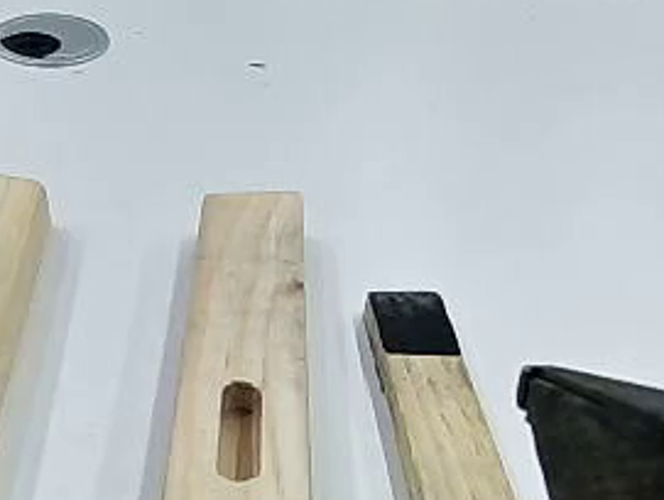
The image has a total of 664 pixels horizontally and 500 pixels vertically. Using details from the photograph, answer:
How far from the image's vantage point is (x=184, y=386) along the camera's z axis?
19.5cm

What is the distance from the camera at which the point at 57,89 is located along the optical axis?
346 millimetres

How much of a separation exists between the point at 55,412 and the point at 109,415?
1.5 cm

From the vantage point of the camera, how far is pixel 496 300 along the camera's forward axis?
0.272 meters

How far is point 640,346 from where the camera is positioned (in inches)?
10.34

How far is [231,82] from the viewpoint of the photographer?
373 mm

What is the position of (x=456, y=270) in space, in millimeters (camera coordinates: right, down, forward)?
(46, 8, 281)

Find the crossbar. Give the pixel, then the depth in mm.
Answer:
(461, 474), 194 mm

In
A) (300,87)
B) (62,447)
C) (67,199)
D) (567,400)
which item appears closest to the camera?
(567,400)

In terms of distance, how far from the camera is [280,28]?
0.426m

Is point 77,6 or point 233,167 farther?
point 77,6

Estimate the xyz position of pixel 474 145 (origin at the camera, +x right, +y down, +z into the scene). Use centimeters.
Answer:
(6.3, -4.6, 35.3)

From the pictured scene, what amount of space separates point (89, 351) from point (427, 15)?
0.315m

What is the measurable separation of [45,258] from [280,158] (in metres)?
0.114

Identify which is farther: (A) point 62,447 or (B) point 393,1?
(B) point 393,1

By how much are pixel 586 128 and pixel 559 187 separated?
0.057m

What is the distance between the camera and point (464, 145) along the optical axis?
352 mm

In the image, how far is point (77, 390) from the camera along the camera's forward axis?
0.211 meters
